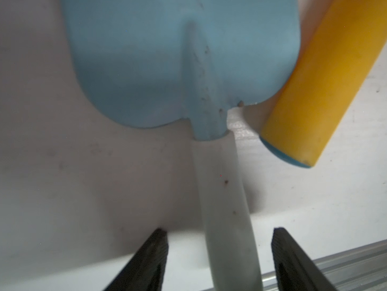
| TCP advance needed to reach the light-blue trowel @ column 184, row 46 | 0.7 centimetres |
| alignment offset from the gripper axis to the light-blue trowel @ column 184, row 46 | Left 1.3 centimetres, up 8.5 centimetres |
